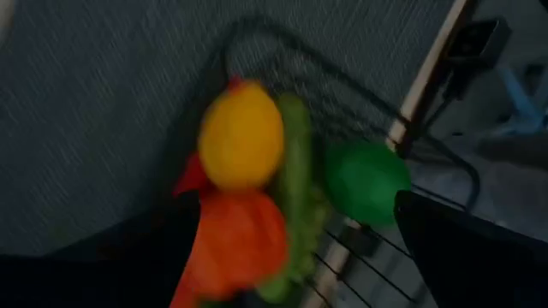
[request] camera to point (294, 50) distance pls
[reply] Approx. 27.6 cm
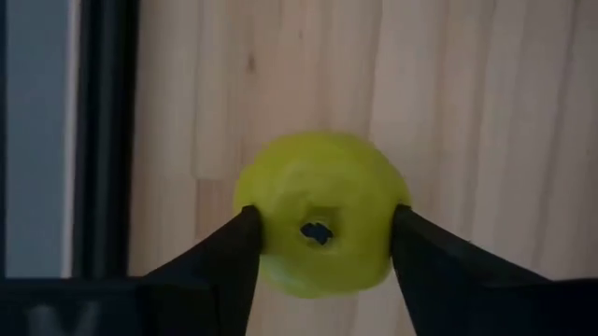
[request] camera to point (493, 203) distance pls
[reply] Approx. 15.1 cm
